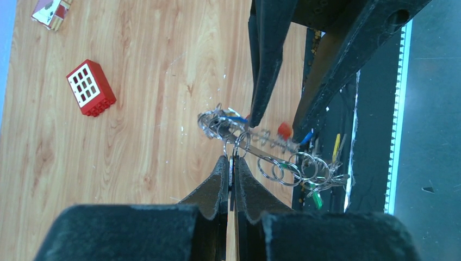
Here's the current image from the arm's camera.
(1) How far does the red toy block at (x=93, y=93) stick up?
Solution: It's 3.3 cm tall.
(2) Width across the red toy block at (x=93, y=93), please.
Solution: About 7.0 cm.
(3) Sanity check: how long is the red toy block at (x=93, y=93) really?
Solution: around 10.3 cm
